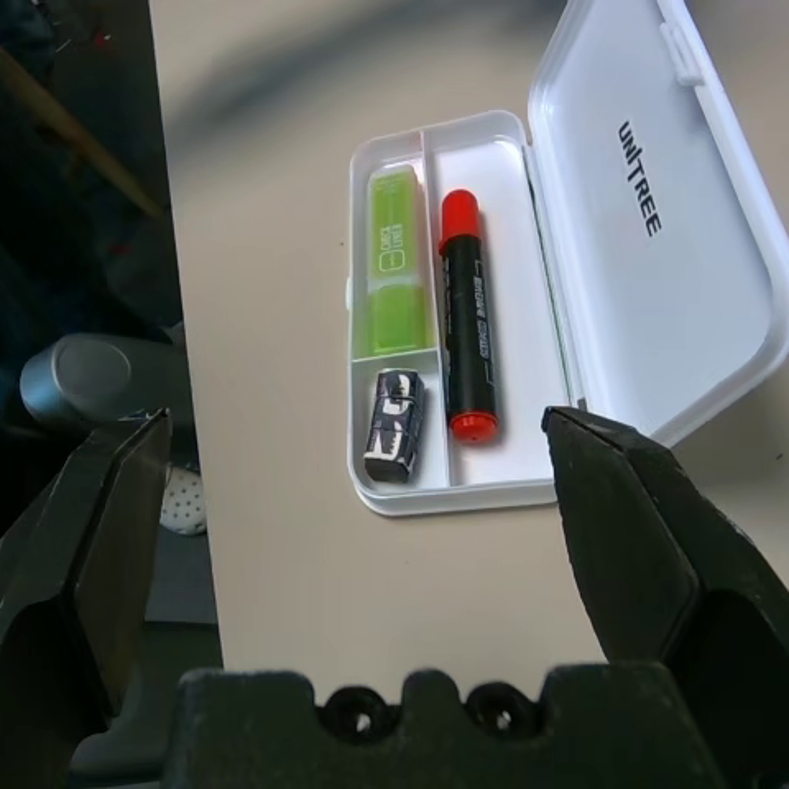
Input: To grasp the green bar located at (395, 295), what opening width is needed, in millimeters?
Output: Roughly 22 mm.
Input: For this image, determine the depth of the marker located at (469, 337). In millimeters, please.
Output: Roughly 253 mm.
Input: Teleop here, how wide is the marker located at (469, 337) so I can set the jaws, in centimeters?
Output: Roughly 1.7 cm.
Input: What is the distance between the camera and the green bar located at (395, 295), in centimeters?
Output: Roughly 27.5 cm.
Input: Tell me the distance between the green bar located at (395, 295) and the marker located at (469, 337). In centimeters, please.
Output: Roughly 4.0 cm.
